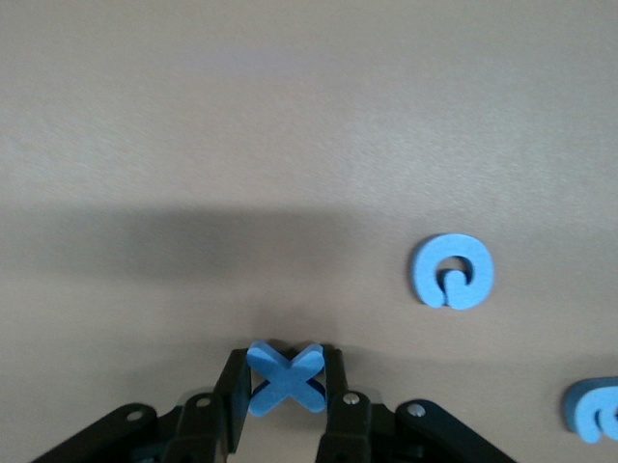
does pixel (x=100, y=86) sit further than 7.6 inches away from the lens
no
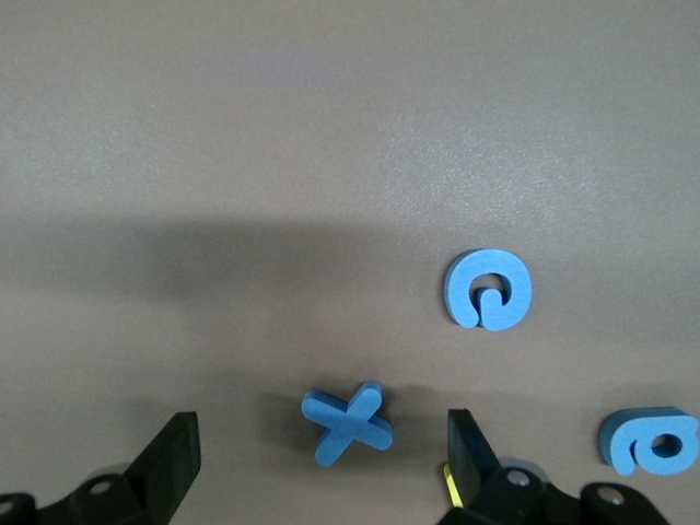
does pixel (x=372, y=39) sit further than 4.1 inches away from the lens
yes
